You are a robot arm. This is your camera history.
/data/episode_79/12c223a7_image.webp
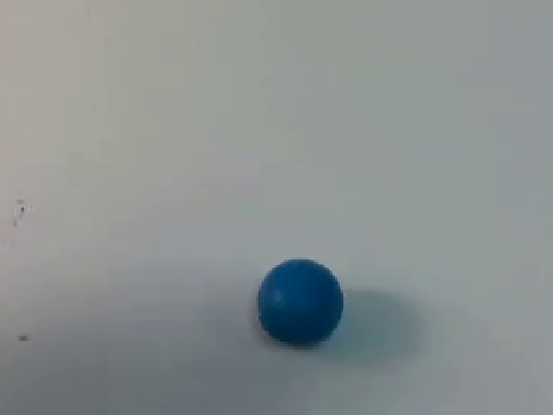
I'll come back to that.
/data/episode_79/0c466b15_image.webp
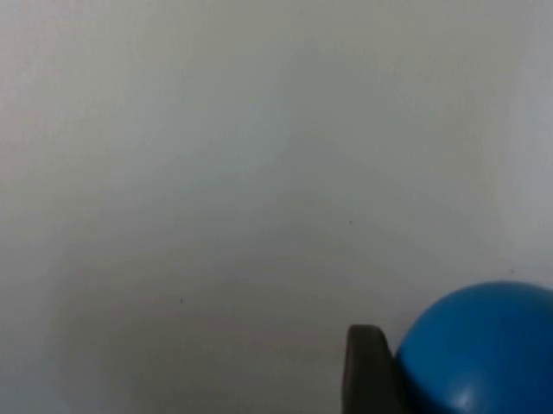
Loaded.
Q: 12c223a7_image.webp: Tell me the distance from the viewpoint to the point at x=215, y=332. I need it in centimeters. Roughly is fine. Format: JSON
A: {"result_cm": 47}
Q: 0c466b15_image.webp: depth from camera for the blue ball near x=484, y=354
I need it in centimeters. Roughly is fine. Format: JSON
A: {"result_cm": 11}
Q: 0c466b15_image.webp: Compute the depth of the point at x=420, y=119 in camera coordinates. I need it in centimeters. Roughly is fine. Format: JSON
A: {"result_cm": 12}
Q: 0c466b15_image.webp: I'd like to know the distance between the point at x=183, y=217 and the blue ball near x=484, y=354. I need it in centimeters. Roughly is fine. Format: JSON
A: {"result_cm": 7}
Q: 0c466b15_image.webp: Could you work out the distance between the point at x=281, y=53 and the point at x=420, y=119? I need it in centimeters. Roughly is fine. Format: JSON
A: {"result_cm": 4}
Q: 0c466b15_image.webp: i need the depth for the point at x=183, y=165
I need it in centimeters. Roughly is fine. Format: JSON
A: {"result_cm": 13}
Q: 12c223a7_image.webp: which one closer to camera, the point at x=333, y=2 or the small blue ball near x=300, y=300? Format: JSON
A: {"result": "small blue ball near x=300, y=300"}
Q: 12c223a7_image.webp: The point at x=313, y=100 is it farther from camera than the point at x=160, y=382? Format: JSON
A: {"result": true}
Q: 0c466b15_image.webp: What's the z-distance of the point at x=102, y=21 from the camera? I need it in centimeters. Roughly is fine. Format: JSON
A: {"result_cm": 12}
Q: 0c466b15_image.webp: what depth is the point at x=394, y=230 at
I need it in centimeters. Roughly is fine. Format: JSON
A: {"result_cm": 13}
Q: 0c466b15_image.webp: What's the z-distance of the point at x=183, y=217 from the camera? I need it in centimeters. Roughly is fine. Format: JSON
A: {"result_cm": 13}
